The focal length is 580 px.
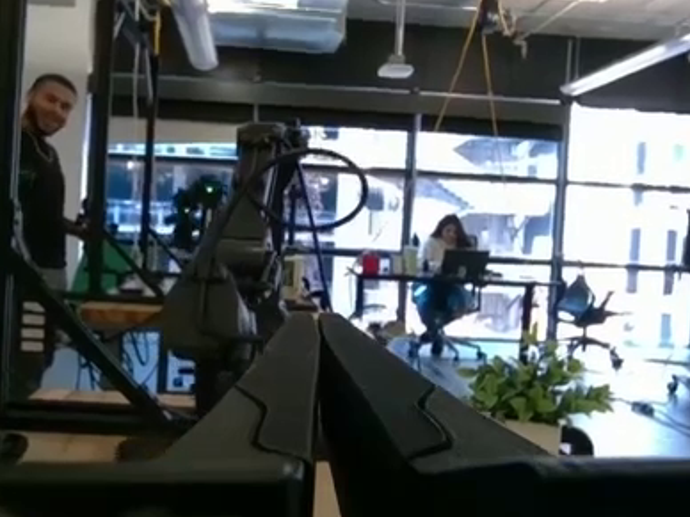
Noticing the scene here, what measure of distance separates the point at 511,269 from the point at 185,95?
298.9cm

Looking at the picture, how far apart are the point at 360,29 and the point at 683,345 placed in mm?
3685

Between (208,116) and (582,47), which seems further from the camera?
(582,47)

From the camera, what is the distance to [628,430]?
12.020 feet

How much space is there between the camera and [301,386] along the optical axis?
0.08m

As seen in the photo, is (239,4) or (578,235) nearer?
(239,4)

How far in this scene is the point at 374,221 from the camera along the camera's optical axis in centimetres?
476.2

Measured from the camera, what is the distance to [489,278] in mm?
4673

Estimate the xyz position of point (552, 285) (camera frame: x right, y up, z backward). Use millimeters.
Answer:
(1656, -212, -4926)

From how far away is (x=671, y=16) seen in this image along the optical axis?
4588 mm

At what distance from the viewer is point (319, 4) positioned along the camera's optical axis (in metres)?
3.91

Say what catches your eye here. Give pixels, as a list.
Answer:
- person (38, 196)

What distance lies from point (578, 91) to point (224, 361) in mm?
5006

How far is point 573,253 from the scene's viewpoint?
4961 millimetres

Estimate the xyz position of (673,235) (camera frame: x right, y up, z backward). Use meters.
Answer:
(2.664, 0.194, -5.072)

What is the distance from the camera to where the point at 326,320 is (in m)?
0.10

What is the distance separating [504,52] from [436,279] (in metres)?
1.99

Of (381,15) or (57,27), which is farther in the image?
(381,15)
